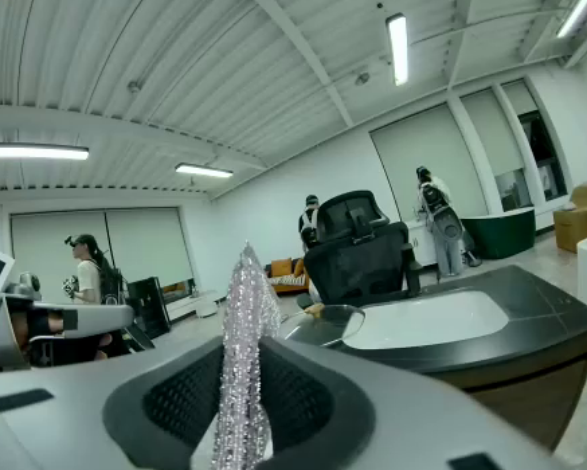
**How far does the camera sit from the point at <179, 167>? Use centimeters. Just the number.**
253.4

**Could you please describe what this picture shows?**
A wide-angle view of a bright room with a white ribbed ceiling, where a sparkly silvery object stands in the foreground near a dark counter with a white basin, and a black mesh chair and people wearing caps and backpacks are further back.

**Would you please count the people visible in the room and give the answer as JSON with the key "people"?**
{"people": 3}

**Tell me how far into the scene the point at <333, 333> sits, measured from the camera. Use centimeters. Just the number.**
58.5

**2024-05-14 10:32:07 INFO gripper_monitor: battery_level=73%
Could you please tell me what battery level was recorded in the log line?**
The recorded battery level was 73%.

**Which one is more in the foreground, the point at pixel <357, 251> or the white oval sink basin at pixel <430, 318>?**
white oval sink basin

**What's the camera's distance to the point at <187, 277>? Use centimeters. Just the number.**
410.5

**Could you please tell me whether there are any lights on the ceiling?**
Yes, there are lit lights on the ceiling.

